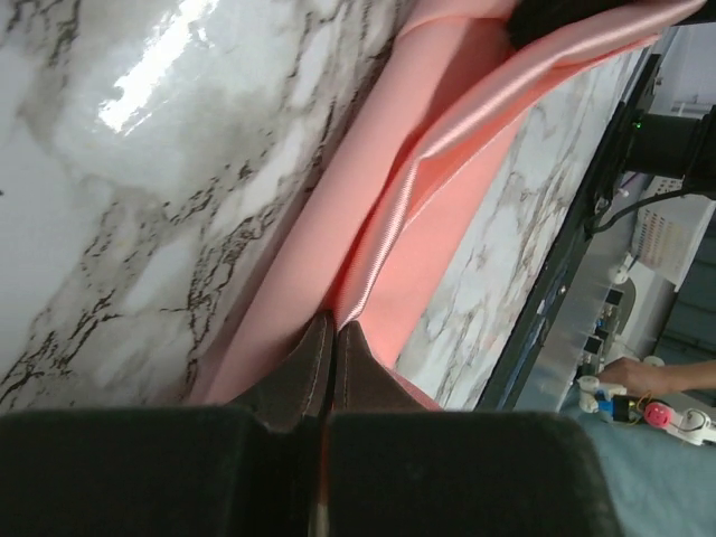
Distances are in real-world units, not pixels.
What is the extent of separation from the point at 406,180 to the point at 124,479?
0.120 m

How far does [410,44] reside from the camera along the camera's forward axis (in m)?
0.135

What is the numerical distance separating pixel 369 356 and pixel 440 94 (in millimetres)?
95

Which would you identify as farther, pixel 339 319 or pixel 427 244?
pixel 427 244

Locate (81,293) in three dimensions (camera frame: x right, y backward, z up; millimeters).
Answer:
(-58, -90, -4)

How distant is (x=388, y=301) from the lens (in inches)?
6.83

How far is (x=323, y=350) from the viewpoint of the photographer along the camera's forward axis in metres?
0.111

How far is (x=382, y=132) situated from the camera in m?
0.132

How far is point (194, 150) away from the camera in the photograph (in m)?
0.099

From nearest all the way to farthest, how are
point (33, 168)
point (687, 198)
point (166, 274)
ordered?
point (33, 168) < point (166, 274) < point (687, 198)

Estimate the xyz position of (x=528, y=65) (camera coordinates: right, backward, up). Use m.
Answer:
(0.055, -0.143, 0.069)

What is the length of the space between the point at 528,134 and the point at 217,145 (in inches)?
8.48

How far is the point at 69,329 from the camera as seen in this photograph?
9.1 cm

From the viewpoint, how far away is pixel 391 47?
5.55 inches

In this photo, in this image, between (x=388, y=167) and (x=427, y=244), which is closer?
(x=388, y=167)

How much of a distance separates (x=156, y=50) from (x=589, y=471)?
0.099m

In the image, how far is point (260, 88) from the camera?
0.354 feet

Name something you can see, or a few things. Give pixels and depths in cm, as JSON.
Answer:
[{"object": "napkin", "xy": [380, 257], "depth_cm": 13.8}]
